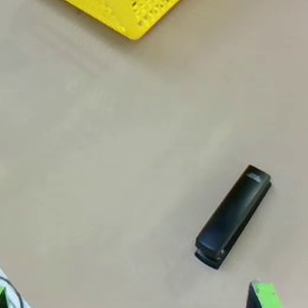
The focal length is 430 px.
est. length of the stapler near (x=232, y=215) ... 0.117m
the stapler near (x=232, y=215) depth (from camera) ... 0.439m
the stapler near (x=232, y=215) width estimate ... 0.033m
